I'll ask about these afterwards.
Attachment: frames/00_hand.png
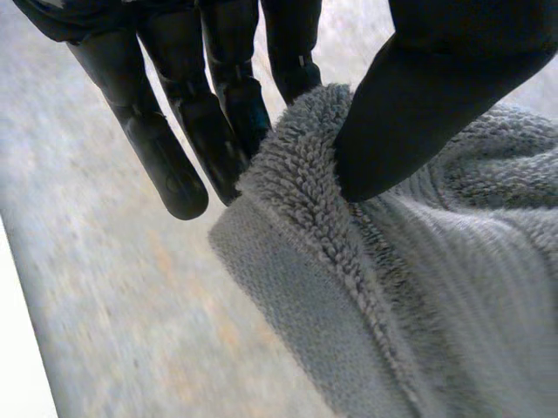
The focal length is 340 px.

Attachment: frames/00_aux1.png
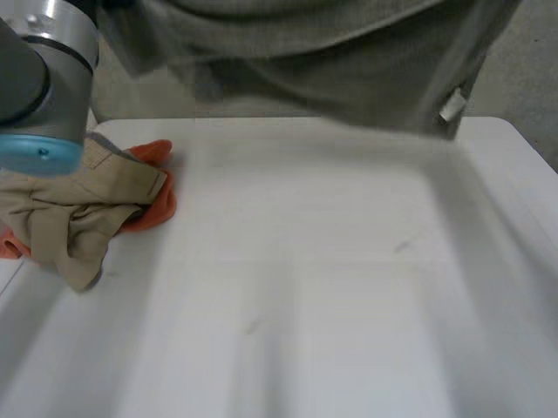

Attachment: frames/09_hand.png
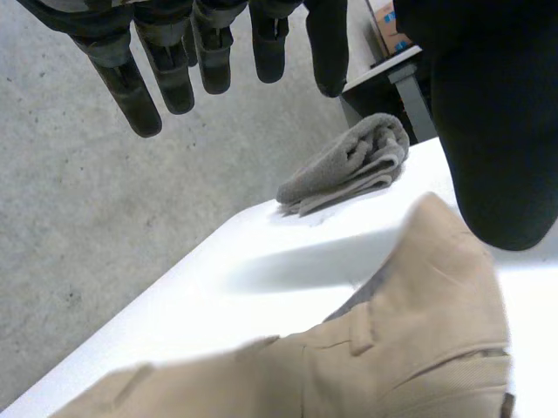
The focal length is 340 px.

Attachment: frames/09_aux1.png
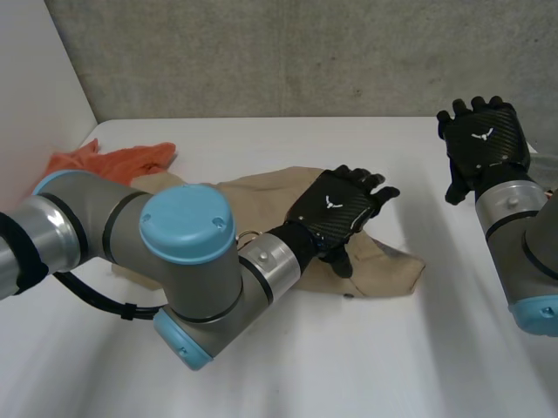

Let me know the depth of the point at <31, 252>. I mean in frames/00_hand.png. About 59.3 centimetres.
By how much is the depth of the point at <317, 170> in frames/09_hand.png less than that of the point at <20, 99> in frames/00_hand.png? 15.5 centimetres.
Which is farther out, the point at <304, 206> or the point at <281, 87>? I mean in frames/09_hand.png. The point at <281, 87>.
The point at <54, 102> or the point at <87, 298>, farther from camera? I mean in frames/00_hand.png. The point at <54, 102>.
